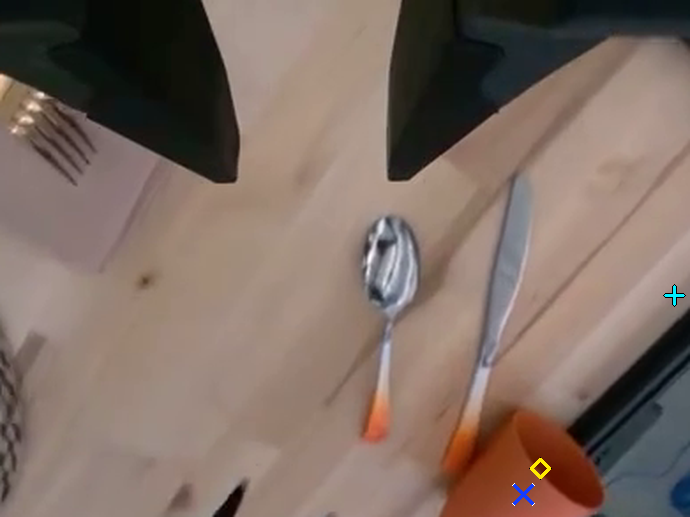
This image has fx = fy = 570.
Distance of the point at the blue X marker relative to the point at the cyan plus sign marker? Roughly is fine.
Somewhere around 17 centimetres.
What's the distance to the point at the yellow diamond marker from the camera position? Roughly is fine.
The depth is 40 centimetres.
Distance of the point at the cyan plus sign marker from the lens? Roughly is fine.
Around 39 centimetres.
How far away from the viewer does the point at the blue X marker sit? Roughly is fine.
The camera is 36 centimetres from the point at the blue X marker.
